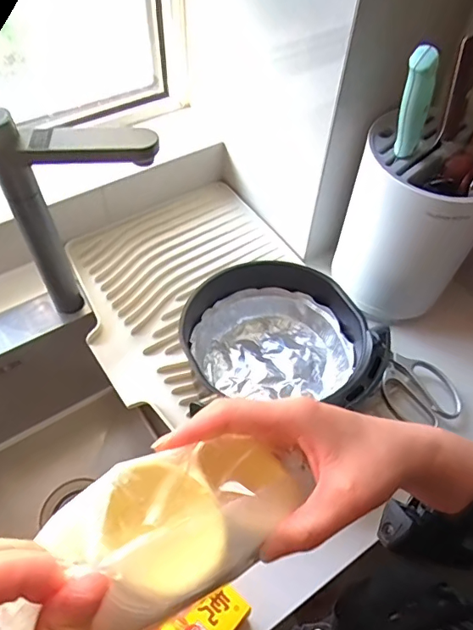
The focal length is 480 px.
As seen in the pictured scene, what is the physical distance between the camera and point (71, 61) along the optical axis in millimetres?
883

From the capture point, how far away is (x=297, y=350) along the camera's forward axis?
2.094 ft

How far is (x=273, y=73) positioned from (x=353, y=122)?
15.7cm

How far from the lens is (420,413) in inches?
24.61

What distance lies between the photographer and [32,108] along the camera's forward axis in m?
0.963

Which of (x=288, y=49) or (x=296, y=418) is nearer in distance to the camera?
(x=296, y=418)

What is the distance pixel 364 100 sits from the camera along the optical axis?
1.853 ft

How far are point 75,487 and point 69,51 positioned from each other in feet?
2.422

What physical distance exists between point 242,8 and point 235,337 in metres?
0.427

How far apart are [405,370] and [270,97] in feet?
1.402

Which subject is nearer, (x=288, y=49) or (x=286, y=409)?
(x=286, y=409)

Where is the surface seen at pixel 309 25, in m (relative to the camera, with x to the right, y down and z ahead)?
(0.083, -0.325, 0.563)

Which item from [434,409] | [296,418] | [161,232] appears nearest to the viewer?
[296,418]

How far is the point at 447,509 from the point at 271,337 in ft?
1.235

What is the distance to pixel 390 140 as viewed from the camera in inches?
22.11

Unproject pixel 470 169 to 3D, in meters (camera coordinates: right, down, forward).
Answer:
(0.269, -0.166, 0.562)

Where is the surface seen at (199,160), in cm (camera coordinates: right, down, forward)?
(-6.1, -25.7, 82.9)

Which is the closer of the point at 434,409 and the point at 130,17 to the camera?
the point at 434,409

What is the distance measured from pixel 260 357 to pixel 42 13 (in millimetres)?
690

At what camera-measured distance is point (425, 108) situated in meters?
0.494

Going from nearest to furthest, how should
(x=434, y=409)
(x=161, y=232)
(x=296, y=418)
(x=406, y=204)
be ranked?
(x=296, y=418), (x=406, y=204), (x=434, y=409), (x=161, y=232)

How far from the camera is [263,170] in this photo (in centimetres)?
77.6

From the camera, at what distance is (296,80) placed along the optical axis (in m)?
0.641
